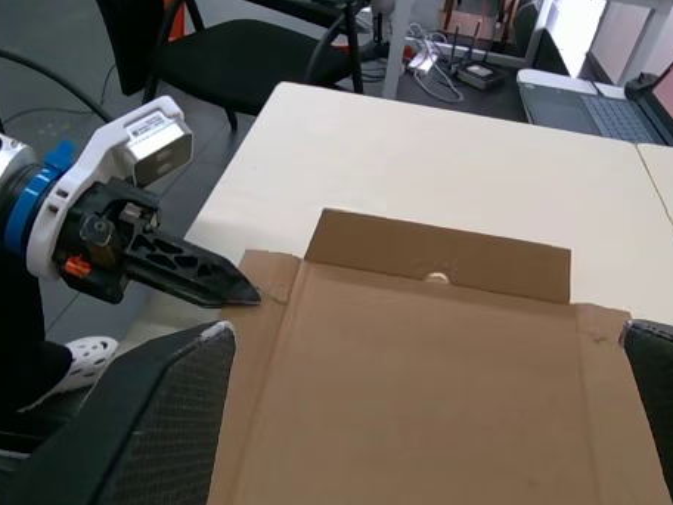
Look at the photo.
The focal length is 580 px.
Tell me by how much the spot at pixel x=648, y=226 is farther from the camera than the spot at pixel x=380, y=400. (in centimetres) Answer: The spot at pixel x=648, y=226 sits deeper in the scene than the spot at pixel x=380, y=400, by 16.4 cm.
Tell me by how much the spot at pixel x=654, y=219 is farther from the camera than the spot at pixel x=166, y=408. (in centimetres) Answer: The spot at pixel x=654, y=219 sits deeper in the scene than the spot at pixel x=166, y=408, by 42.1 cm.
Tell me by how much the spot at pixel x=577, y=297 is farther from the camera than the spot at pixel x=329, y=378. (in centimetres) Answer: The spot at pixel x=577, y=297 sits deeper in the scene than the spot at pixel x=329, y=378, by 7.3 cm.
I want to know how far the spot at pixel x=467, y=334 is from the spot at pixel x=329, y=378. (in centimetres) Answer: The direct distance between the spot at pixel x=467, y=334 and the spot at pixel x=329, y=378 works out to 9.6 cm.
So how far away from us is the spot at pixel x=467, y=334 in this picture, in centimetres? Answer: From the lens, the spot at pixel x=467, y=334 is about 36.2 cm away.
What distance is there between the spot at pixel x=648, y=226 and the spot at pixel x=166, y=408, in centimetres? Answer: A string stretched from the spot at pixel x=648, y=226 to the spot at pixel x=166, y=408 would measure 50.9 cm.
